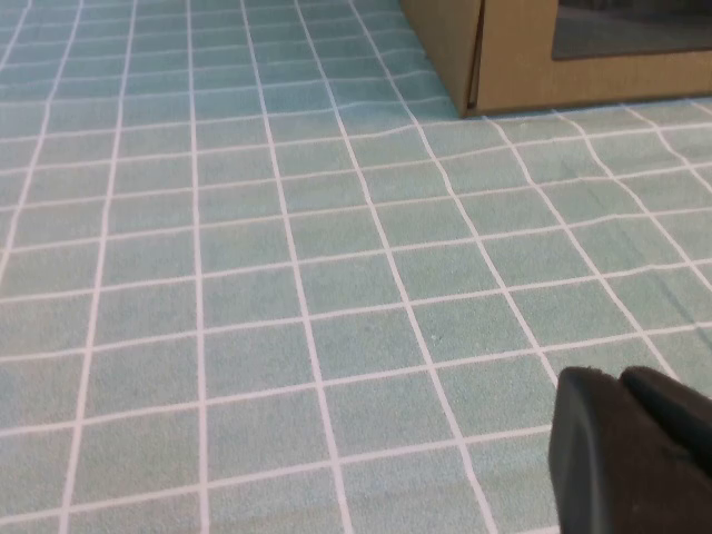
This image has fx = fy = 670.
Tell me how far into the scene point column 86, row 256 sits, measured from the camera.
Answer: about 33.5 centimetres
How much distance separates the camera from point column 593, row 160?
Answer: about 39.6 centimetres
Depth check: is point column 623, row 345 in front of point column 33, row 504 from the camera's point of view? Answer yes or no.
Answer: no
